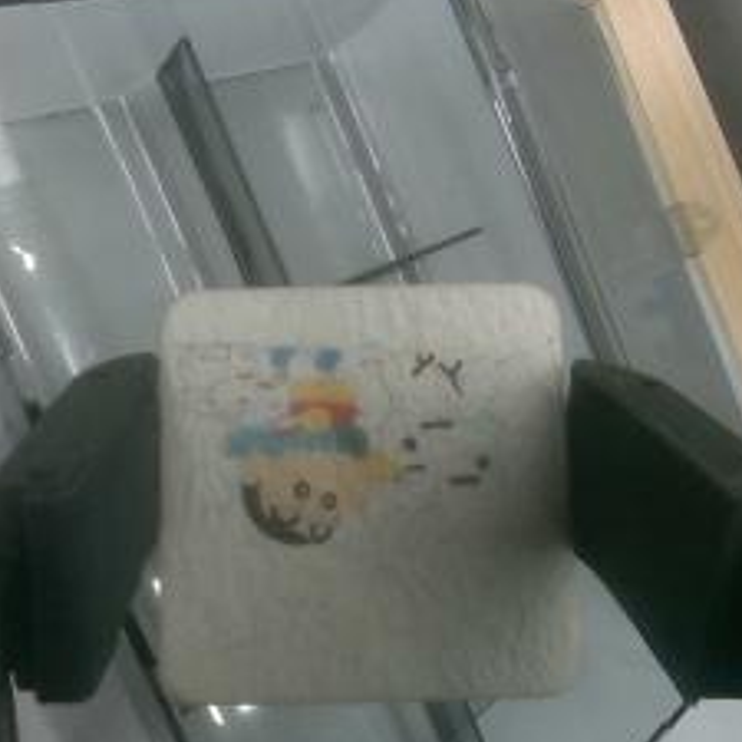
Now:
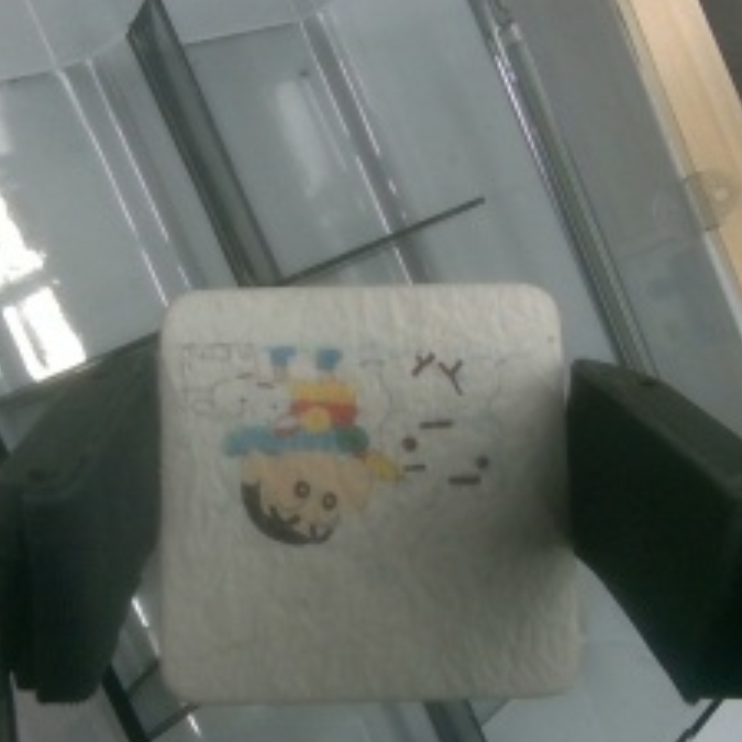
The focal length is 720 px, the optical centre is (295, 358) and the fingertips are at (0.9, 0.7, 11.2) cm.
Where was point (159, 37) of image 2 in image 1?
[187, 77]
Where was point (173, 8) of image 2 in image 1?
[200, 51]
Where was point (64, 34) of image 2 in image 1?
[100, 74]
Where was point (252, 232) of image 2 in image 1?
[270, 259]
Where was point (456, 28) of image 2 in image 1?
[456, 68]
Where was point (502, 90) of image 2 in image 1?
[499, 131]
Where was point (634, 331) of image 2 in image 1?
[618, 351]
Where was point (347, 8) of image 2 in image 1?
[356, 48]
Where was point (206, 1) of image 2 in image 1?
[230, 45]
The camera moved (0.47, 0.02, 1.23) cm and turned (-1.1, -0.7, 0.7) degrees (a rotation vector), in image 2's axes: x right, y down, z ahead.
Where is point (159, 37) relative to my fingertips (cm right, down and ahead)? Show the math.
In image 1: (187, 77)
Lens distortion: small
With the camera's turn undone = (187, 77) rotated by (1.1, 0.7, -0.7) degrees = (192, 63)
Disparity in x = 192 − 159 = 33 px
Pixels from centre = 192 − 295 = -103 px
Depth = (focal length × move right − pixels from centre × move ahead) ÷ disparity = (720 × 0.47 − (-103) × 1.23) ÷ 33 = (338.4 − (-126.69)) ÷ 33 = 465.09 ÷ 33 = 14.1 cm
Right of the camera = (x − centre x) × depth ÷ focal length = (159 − 295) × 14.1 ÷ 720 = -2.7 cm
Down from the camera = (y − centre y) × depth ÷ focal length = (37 − 358) × 14.1 ÷ 720 = -6.3 cm
Offset = (right, down, depth) − fingertips = (-2.7, -6.3, 14.1) − (0.9, 0.7, 11.2) = (-3.6, -7.0, 2.9) cm
Between the fingers? no
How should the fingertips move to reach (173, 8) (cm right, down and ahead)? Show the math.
In image 1: (200, 51)
Lens distortion: small
With the camera's turn undone = (200, 51) rotated by (1.1, 0.7, -0.7) degrees = (204, 36)
Disparity in x = 204 − 173 = 31 px
Pixels from centre = 204 − 295 = -91 px
Depth = (focal length × move right − pixels from centre × move ahead) ÷ disparity = (720 × 0.47 − (-91) × 1.23) ÷ 31 = (338.4 − (-111.93)) ÷ 31 = 450.33 ÷ 31 = 14.5 cm
Right of the camera = (x − centre x) × depth ÷ focal length = (173 − 295) × 14.5 ÷ 720 = -2.5 cm
Down from the camera = (y − centre y) × depth ÷ focal length = (8 − 358) × 14.5 ÷ 720 = -7.0 cm
Offset = (right, down, depth) − fingertips = (-2.5, -7.0, 14.5) − (0.9, 0.7, 11.2) = (-3.4, -7.7, 3.3) cm
Between the fingers? no
